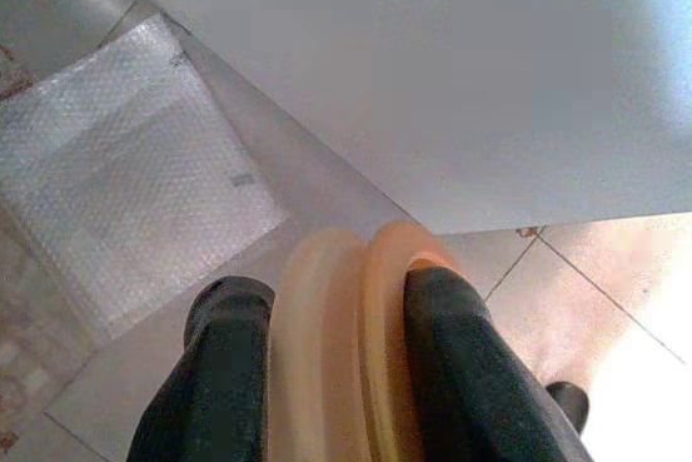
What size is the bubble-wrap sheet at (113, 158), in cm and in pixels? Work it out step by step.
Physical size ≈ 28.1 cm
Edge pixels: (56, 75), (198, 280)
Size in pixels = √((198 − 56)² + (280 − 75)²) = 249 px
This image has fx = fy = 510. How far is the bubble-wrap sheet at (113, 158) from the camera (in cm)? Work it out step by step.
Distance from the camera = focal length × physical size / size in pixels = 510 × 28.1 / 249 = 57.6 cm
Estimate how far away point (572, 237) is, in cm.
64.3
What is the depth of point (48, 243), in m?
0.580
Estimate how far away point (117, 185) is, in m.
0.581
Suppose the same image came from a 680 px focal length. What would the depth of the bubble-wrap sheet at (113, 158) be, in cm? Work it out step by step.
Distance from the camera = focal length × physical size / size in pixels = 680 × 28.1 / 249 = 76.7 cm
